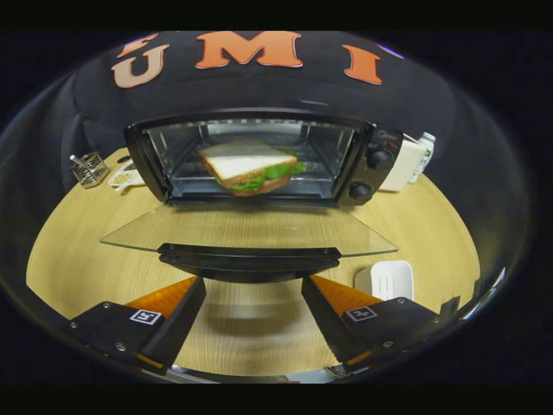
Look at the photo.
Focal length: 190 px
### what is distance of the small white dish at (124,177) to the camera
Tell me briefly.
38.2 cm or so.

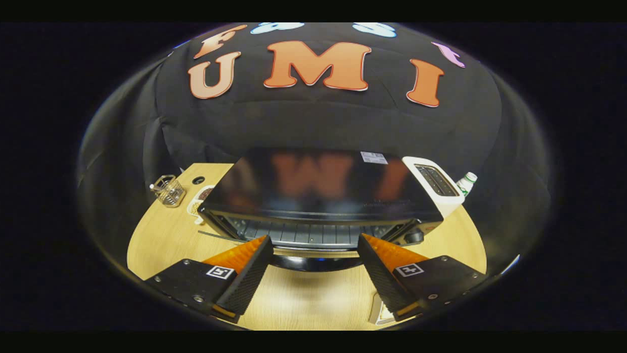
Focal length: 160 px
### what is distance of the spot at (352,146) to the camera
Tell me briefly.
61.4 cm or so.

